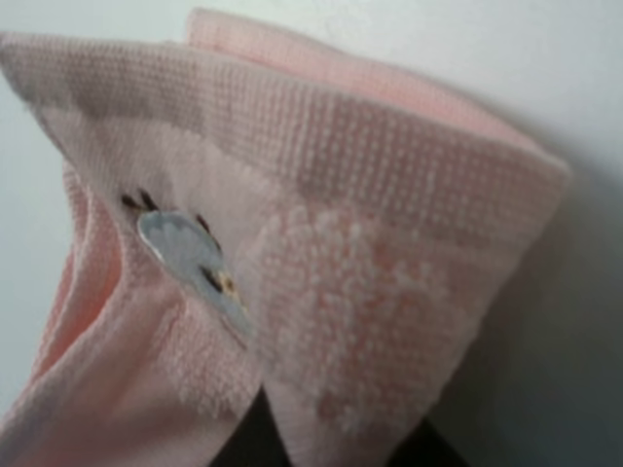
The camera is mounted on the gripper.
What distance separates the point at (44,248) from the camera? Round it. 27 cm
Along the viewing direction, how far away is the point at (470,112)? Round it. 10 cm
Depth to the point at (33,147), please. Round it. 26 cm
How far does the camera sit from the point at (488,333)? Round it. 11 cm
